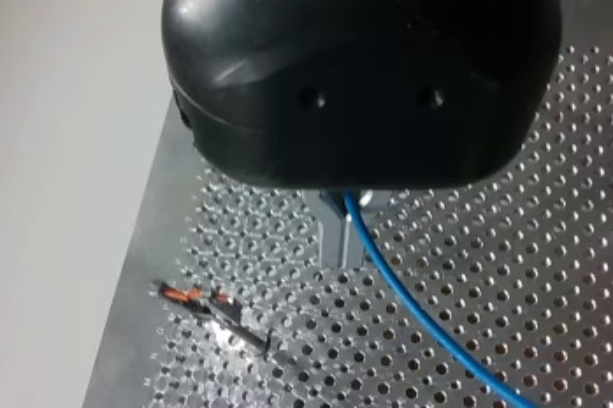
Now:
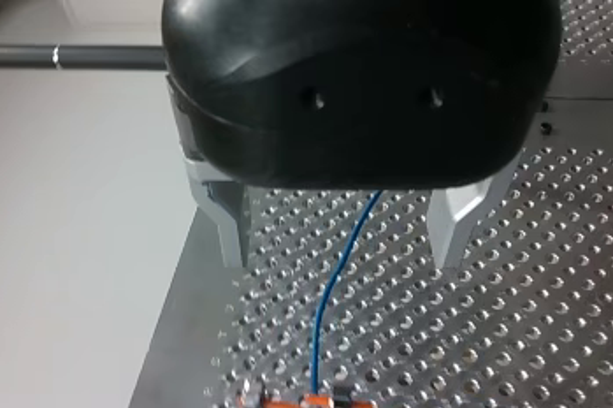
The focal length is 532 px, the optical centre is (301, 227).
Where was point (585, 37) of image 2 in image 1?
out of view
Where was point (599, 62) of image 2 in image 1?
out of view
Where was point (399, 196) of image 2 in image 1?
hidden
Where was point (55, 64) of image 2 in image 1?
out of view
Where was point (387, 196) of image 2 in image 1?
hidden
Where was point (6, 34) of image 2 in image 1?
out of view
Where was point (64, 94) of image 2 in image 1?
out of view
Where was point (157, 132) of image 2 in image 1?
out of view
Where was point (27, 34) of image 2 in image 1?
out of view
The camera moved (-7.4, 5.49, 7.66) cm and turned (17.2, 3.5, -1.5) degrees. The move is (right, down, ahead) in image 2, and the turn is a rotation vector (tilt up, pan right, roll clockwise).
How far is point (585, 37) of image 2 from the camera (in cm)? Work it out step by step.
Same point in image 1: out of view, so can't triangulate
Depth by eye ≈ 53.5 cm
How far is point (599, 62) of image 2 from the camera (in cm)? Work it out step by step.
Same point in image 1: out of view, so can't triangulate
Depth by eye ≈ 50.9 cm
